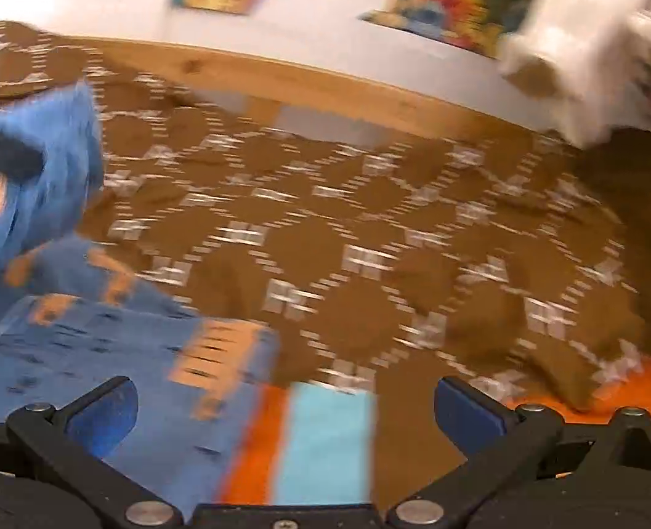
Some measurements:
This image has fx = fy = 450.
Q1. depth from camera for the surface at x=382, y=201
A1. 48.0 centimeters

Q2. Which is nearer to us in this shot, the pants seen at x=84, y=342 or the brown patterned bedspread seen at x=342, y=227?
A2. the pants

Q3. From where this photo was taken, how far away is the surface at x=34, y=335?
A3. 23.3 centimeters

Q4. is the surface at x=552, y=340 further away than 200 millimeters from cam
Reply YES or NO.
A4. YES

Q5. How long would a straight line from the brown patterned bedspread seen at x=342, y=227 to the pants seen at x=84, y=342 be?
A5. 22.0 centimeters

